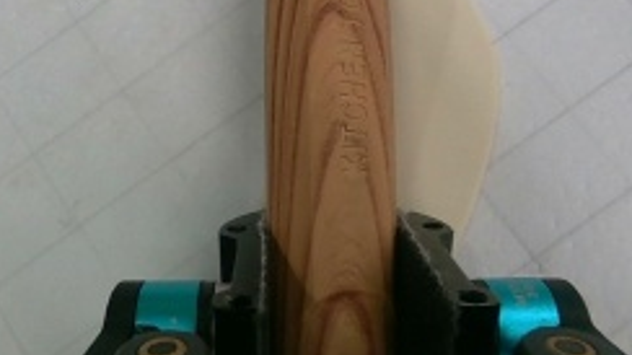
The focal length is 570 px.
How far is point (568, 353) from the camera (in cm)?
6.5
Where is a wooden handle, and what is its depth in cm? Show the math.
Location: (327, 40)
Opposite edges: (268, 156), (392, 156)
Size in pixels = 392 - 268 = 124 px
Physical size ~ 1.8 cm
Depth = focal length * physical size / size in pixels = 570 * 1.8 / 124 = 8.3 cm
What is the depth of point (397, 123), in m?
0.111
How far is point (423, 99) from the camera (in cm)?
11.1
